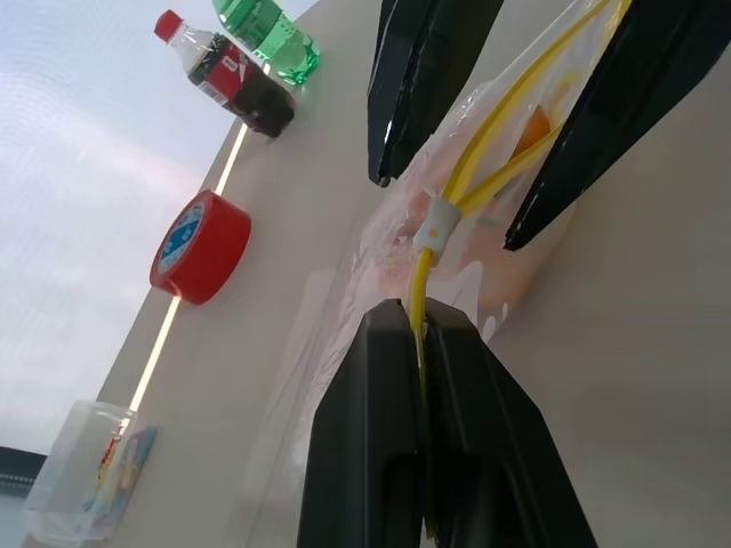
Taking 6.5 inches as the threshold, is the surface at (207, 329) beyond it from the camera? Reply YES or NO.
=> YES
Is the surface at (53, 97) nearer the camera than the surface at (604, 90) is? Reply YES or NO.
=> NO
need distance the surface at (505, 378) to the surface at (53, 97)
=> 32.4 inches
Report the depth difference of the surface at (166, 265) with respect to the surface at (505, 378).
=> 14.1 inches
What's the camera depth reading for the surface at (45, 223)?
=> 25.9 inches
Work out how far the surface at (53, 50) is from the camera's viewpoint.
=> 26.3 inches
